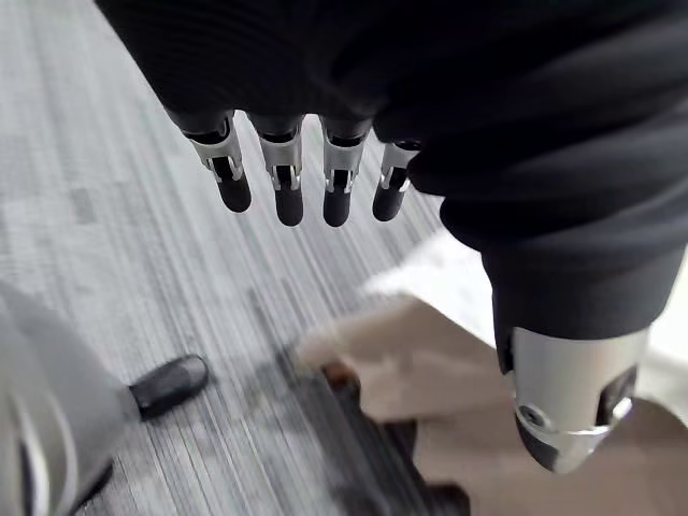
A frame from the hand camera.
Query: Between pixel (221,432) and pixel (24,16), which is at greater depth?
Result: In terms of distance to the camera, between pixel (221,432) and pixel (24,16) the larger belongs to pixel (24,16).
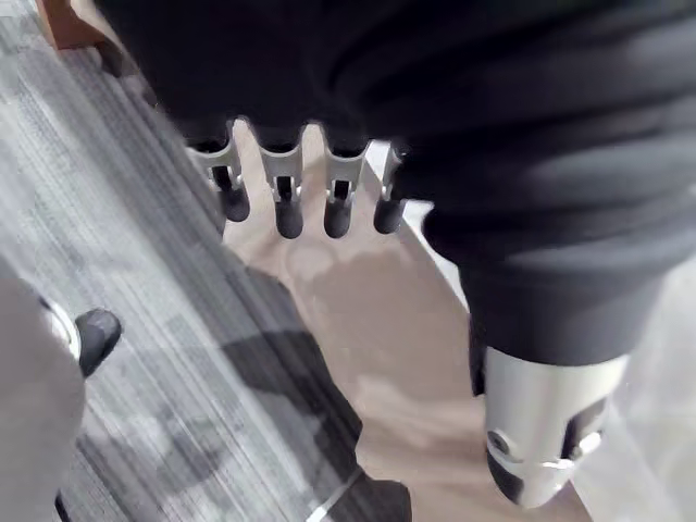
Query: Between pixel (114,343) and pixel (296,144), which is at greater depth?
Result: In terms of distance to the camera, between pixel (114,343) and pixel (296,144) the larger belongs to pixel (114,343).
